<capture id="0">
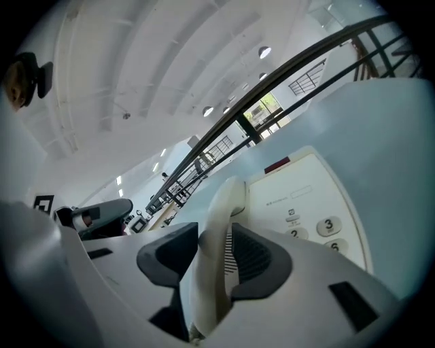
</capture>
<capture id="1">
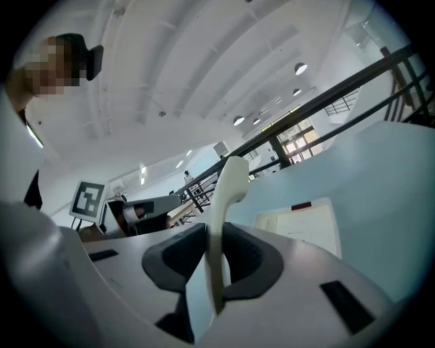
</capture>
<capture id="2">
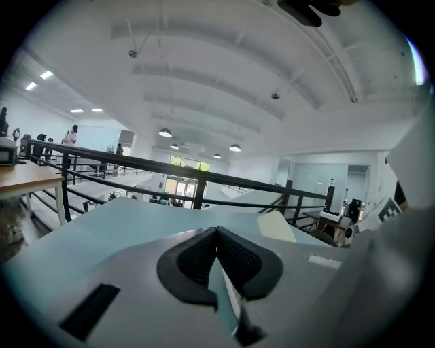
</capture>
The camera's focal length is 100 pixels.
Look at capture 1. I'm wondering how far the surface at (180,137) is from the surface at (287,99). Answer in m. Just about 6.4 metres.
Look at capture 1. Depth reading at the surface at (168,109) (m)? 3.4 metres, roughly.
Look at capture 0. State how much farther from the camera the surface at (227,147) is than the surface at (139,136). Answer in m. 3.9 metres, approximately.
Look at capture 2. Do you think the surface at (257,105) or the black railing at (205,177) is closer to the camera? It's the black railing at (205,177).
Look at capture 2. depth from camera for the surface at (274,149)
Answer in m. Close to 4.2 metres.
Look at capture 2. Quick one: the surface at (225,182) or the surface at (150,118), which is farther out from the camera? Probably the surface at (150,118).
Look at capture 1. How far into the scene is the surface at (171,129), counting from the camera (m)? Depth: 3.9 metres.
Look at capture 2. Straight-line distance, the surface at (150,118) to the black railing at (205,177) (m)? Somewhere around 6.4 metres.
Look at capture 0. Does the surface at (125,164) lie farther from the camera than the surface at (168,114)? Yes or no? no
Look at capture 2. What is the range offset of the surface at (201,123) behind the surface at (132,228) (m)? The gap is 5.0 metres.
